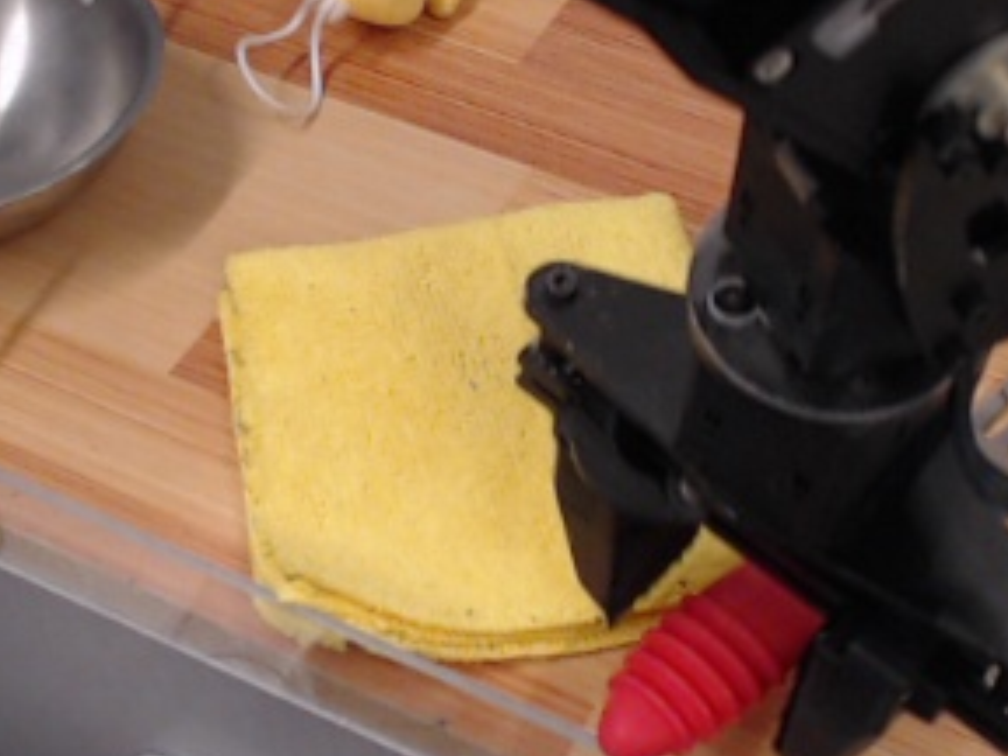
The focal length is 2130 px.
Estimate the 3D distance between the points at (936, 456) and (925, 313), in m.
0.076
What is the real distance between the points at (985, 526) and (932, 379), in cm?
4.8
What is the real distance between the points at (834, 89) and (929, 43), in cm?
1.1
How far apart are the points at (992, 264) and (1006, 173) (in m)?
0.020
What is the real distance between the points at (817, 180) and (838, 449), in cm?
5.1
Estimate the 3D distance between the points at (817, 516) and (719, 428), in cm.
1.9
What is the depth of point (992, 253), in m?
0.256
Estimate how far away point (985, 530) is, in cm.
32.0
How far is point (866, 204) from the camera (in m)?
0.257
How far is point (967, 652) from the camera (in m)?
0.328
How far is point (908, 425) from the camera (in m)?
0.312
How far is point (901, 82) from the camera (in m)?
0.221
